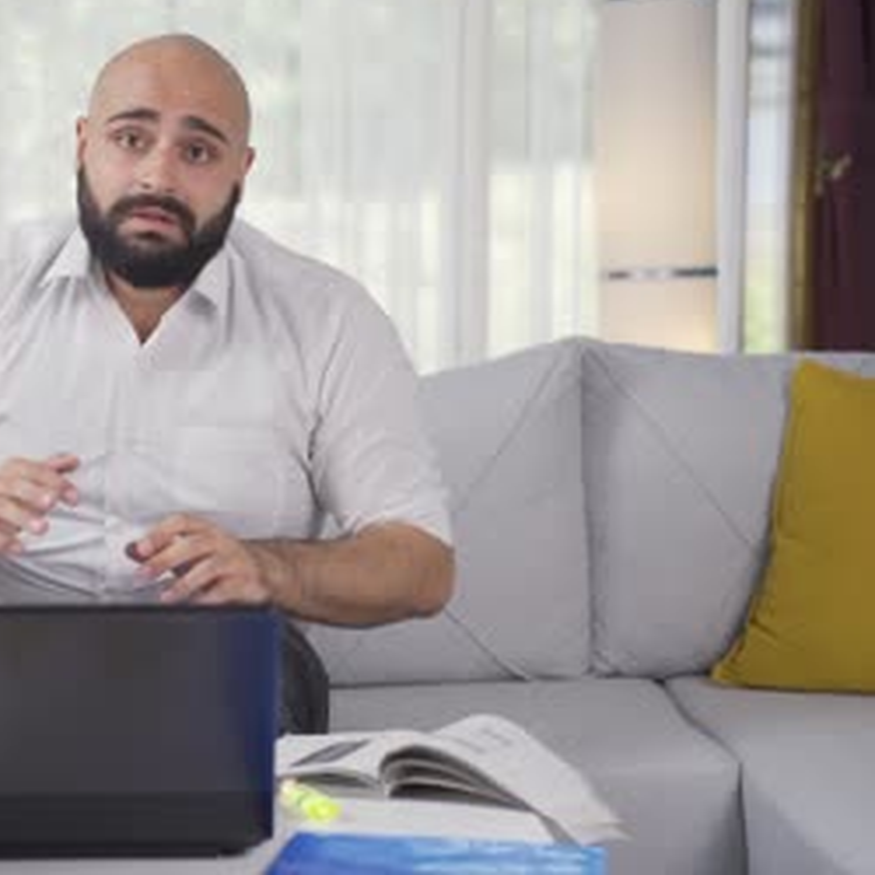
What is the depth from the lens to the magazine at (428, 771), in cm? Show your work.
Opposite edges: (276, 748), (620, 821)
True span parallel to the image plane ≈ 26.4 cm
Span in the image = √((620 - 276)² + (821 - 748)²) = 352 px
Focal length ≈ 3410 px
Depth = focal length · true span / span in the image = 3410 · 26.4 / 352 = 255.8 cm
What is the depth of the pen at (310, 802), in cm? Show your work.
Opposite edges: (279, 793), (340, 816)
True span parallel to the image plane ≈ 4.8 cm
Span in the image = √((340 - 279)² + (816 - 793)²) = 65 px
Depth = focal length · true span / span in the image = 3410 · 4.8 / 65 = 251.8 cm
